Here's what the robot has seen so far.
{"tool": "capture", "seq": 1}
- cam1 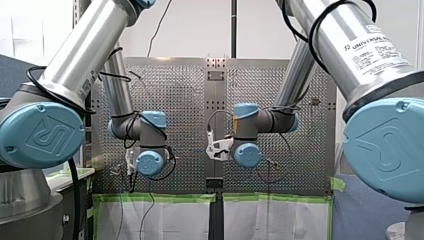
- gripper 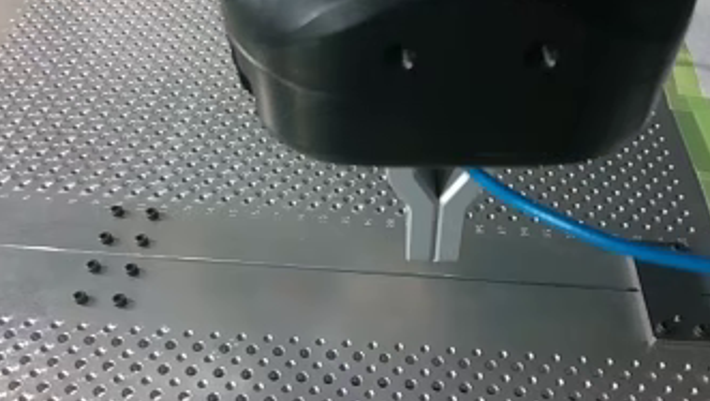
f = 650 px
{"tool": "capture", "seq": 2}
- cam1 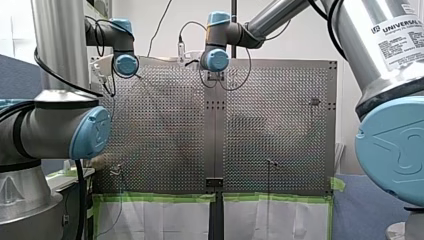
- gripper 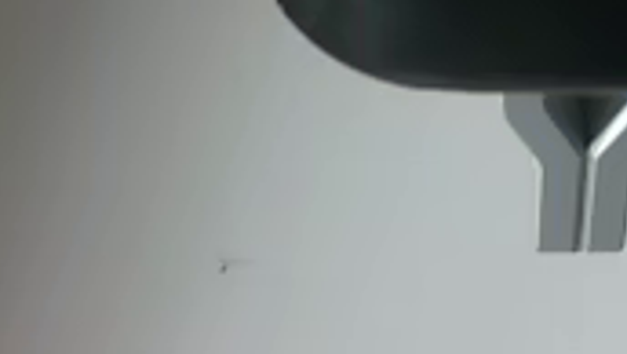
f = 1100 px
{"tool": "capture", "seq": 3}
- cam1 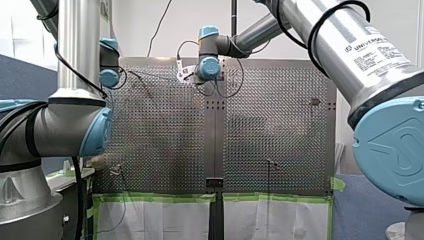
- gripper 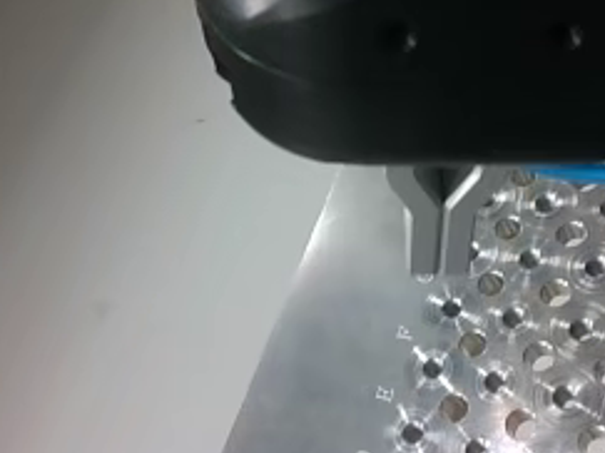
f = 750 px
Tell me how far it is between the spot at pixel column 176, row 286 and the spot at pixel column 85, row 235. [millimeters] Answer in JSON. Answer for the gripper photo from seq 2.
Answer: {"value_mm": 203}
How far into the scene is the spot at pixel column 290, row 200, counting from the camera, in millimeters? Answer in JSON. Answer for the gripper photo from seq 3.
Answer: {"value_mm": 1254}
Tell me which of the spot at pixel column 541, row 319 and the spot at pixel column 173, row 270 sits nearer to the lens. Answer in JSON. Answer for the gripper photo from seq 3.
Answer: {"value": "spot at pixel column 541, row 319"}
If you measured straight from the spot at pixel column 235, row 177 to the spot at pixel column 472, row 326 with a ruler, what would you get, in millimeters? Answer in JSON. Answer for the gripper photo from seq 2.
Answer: {"value_mm": 428}
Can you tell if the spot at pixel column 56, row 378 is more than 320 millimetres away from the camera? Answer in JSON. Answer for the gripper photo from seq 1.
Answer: {"value": true}
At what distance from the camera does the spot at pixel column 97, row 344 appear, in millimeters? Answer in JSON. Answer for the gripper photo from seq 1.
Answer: {"value_mm": 489}
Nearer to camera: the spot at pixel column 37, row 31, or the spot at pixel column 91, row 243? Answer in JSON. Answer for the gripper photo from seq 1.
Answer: {"value": "spot at pixel column 91, row 243"}
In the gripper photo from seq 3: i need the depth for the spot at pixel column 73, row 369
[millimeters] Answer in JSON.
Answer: {"value_mm": 1298}
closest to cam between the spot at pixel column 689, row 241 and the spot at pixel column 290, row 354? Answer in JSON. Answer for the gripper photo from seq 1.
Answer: {"value": "spot at pixel column 290, row 354"}
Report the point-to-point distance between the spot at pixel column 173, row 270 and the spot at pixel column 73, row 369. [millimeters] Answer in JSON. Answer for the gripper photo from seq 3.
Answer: {"value_mm": 228}
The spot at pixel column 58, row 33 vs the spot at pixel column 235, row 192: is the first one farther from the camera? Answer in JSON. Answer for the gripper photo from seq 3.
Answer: {"value": true}
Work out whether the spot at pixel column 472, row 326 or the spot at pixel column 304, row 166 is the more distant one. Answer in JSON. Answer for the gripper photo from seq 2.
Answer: {"value": "spot at pixel column 304, row 166"}
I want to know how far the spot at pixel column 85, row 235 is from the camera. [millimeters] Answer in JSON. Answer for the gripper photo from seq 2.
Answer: {"value_mm": 1596}
